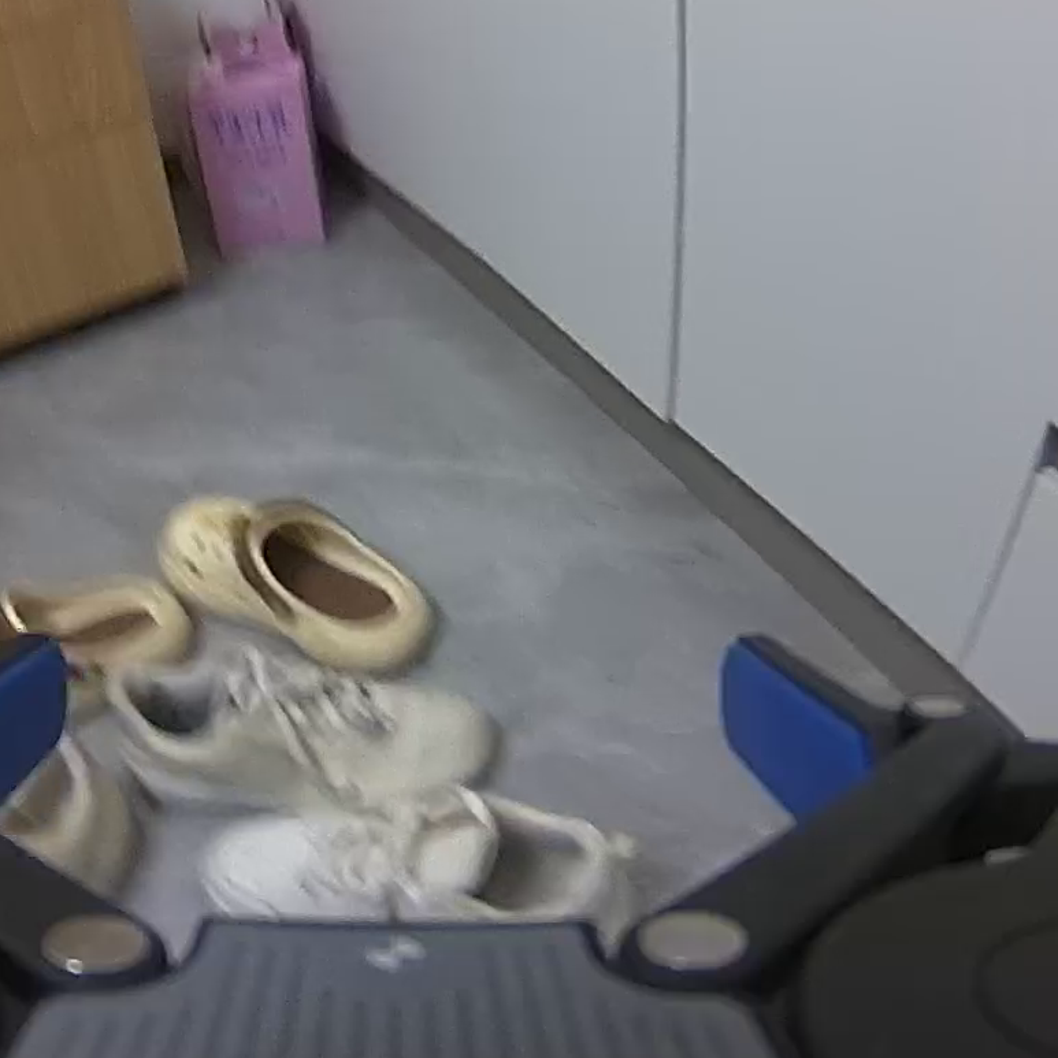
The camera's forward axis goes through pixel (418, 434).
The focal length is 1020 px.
Q: Report the vector from the camera to the clogs as three numbers in cm, with axes x forward, y right, z up.
A: (85.8, -8.8, -14.8)
